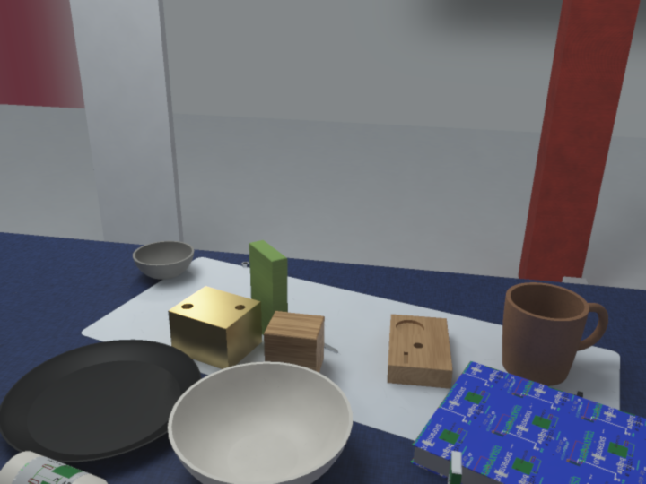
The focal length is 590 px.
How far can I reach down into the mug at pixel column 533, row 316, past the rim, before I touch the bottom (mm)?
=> Approximately 80 millimeters
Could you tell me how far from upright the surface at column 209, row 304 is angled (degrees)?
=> Approximately 90 deg
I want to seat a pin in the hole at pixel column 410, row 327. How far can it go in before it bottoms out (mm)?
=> Approximately 4 millimeters
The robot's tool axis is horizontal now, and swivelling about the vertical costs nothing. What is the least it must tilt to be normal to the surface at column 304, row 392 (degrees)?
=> Approximately 30 deg
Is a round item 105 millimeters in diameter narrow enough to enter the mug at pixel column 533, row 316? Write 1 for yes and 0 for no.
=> 0
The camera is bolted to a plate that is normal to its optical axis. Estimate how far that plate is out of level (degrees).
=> Approximately 67 deg
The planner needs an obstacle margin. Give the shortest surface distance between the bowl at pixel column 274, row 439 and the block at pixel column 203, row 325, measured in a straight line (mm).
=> Approximately 61 millimeters
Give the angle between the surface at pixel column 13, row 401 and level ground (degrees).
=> Approximately 33 deg
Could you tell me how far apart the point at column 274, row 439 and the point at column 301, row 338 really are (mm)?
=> Approximately 107 millimeters
